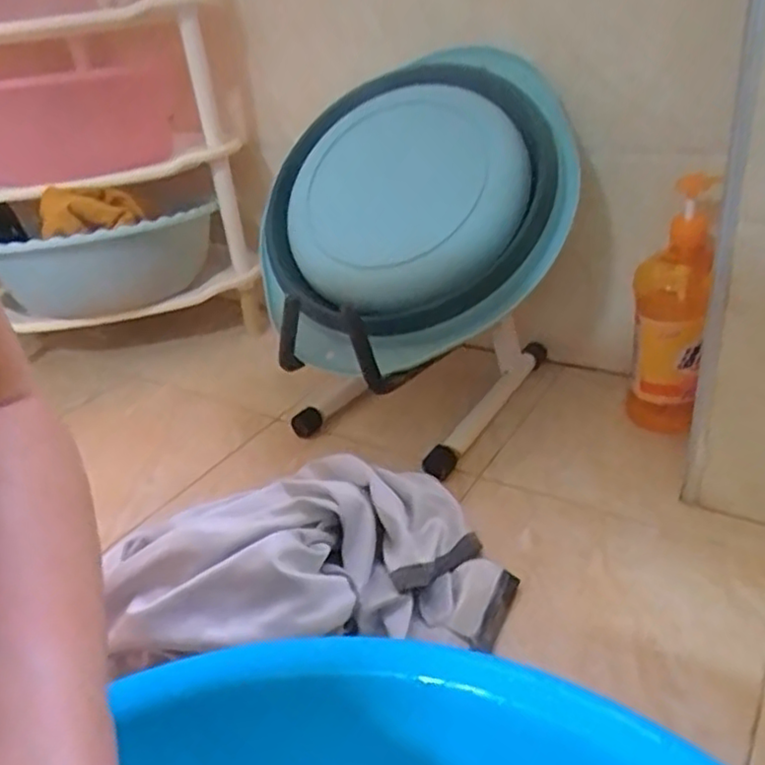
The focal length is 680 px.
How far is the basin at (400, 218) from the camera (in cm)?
80.1
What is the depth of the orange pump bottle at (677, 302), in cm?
74.6
